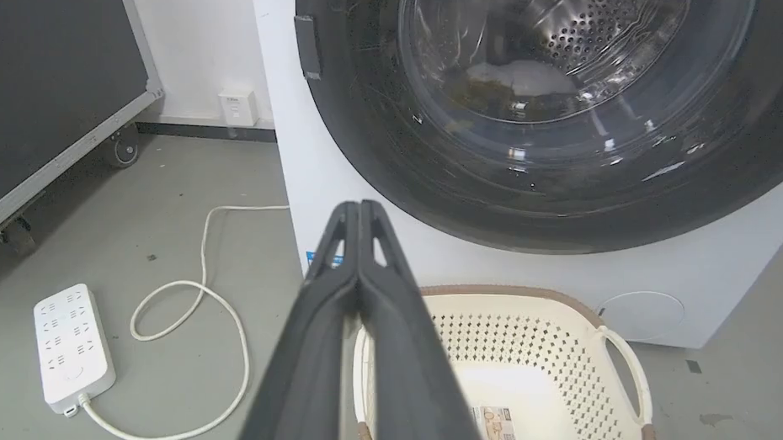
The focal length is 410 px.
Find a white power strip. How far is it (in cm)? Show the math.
Pixel: (73, 350)
Opposite edges: (39, 360), (105, 341)
Size in pixels = sqrt((105 - 39)^2 + (360 - 341)^2) = 69 px
Real size: about 10.3 cm
Distance = focal length * real size / size in pixels = 410 * 10.3 / 69 = 61.2 cm
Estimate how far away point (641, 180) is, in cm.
40.9
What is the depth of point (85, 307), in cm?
72.9
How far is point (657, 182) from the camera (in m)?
0.403
